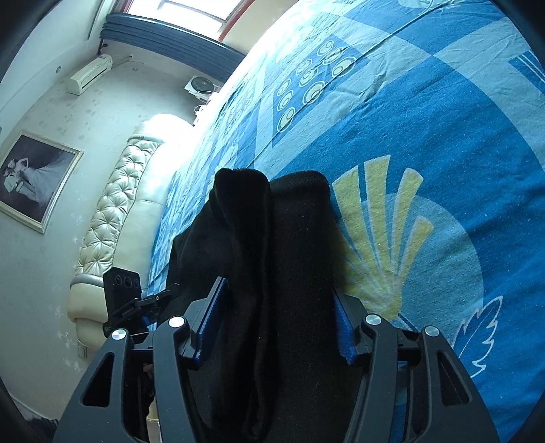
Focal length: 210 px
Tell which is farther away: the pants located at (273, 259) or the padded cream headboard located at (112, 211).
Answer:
The padded cream headboard
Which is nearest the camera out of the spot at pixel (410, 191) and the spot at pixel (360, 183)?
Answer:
The spot at pixel (410, 191)
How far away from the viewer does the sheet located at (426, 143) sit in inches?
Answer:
Approximately 3.2 inches
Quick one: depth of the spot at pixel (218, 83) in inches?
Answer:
Approximately 93.1 inches
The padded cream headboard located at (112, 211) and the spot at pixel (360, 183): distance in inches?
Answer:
Approximately 61.9 inches
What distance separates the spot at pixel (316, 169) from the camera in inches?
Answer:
Approximately 5.9 inches
